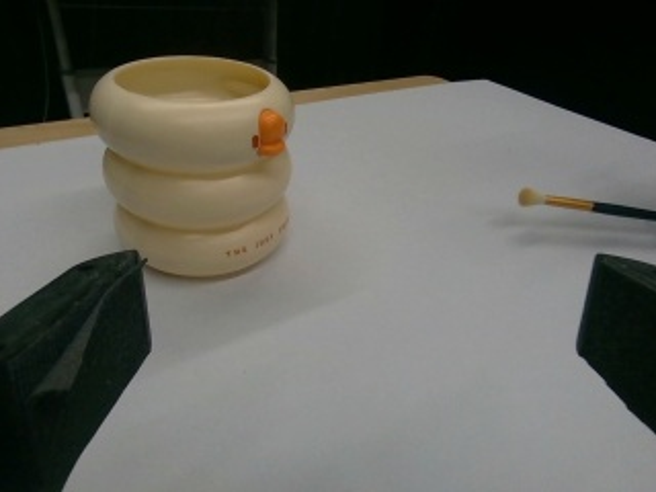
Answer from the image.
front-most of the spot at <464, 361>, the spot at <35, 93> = the spot at <464, 361>
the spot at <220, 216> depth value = 0.226 m
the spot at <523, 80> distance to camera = 1.145 m
